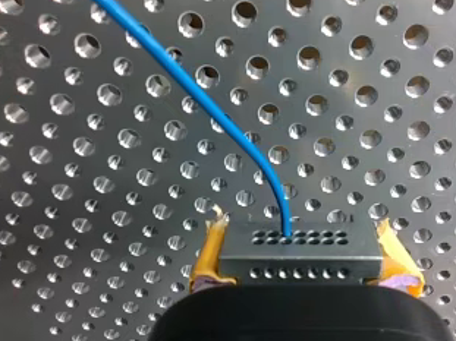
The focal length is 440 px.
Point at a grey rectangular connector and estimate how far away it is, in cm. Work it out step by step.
Position in the image: (330, 253)
Edge pixels: (222, 253), (380, 253)
Apparent size = 380 - 222 = 158 px
Physical size ≈ 3.9 cm
Distance = focal length * physical size / apparent size = 440 * 3.9 / 158 = 10.9 cm
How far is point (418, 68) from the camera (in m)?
0.172
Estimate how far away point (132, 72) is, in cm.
17.1
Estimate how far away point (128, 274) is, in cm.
23.2
